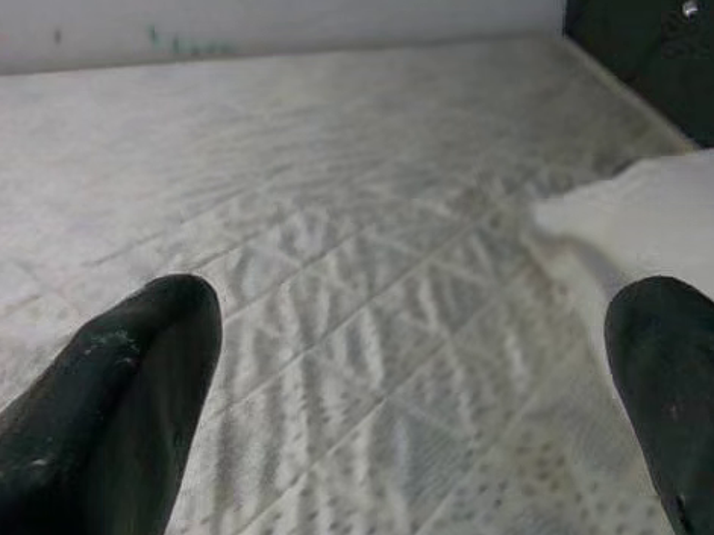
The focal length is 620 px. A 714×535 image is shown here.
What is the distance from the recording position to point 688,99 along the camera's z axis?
2.793 ft

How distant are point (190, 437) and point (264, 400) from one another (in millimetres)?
458

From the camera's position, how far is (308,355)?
0.579 meters

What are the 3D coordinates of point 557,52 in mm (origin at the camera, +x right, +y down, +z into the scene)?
(370, -398, 1134)

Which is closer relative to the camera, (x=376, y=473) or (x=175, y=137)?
(x=376, y=473)

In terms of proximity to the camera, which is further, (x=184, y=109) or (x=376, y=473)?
(x=184, y=109)

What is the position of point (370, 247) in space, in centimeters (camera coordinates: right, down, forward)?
(1.6, -2.2, 70.8)

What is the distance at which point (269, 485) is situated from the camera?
0.474 metres

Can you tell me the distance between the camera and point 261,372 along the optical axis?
56.7 cm

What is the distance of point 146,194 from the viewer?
32.55 inches

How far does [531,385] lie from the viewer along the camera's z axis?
0.539m

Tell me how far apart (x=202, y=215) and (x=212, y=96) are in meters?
0.376

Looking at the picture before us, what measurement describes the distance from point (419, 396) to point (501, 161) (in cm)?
42.9

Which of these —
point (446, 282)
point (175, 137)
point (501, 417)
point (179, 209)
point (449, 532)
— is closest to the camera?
point (449, 532)

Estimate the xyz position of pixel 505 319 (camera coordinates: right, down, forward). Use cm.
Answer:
(14.7, 5.1, 60.5)

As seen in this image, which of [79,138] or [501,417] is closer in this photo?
[501,417]

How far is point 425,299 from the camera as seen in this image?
0.633m

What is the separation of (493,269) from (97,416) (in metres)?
0.626

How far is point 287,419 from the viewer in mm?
523

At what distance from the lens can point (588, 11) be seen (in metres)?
1.105

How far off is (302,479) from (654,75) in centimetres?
81.0

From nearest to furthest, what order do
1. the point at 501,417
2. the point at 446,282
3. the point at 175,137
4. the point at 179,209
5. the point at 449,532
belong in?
the point at 449,532 → the point at 501,417 → the point at 446,282 → the point at 179,209 → the point at 175,137

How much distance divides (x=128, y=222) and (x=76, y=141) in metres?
0.273
